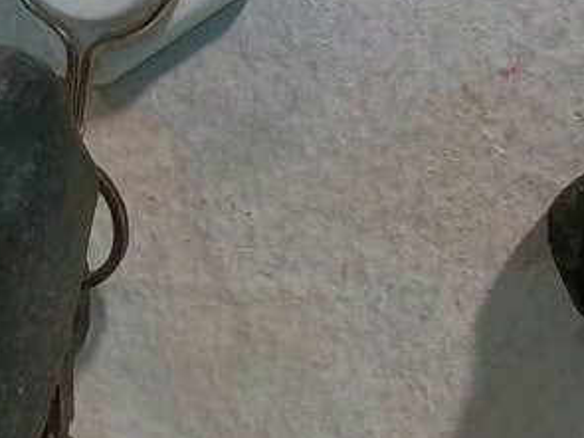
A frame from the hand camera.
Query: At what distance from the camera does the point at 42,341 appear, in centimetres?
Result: Around 7.7 centimetres
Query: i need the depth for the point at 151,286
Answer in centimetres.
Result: Around 14.1 centimetres
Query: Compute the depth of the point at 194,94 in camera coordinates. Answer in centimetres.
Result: Around 12.3 centimetres
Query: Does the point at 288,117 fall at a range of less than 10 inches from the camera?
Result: Yes
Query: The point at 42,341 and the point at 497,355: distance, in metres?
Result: Around 0.070 metres
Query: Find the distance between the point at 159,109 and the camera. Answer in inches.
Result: Around 5.0 inches
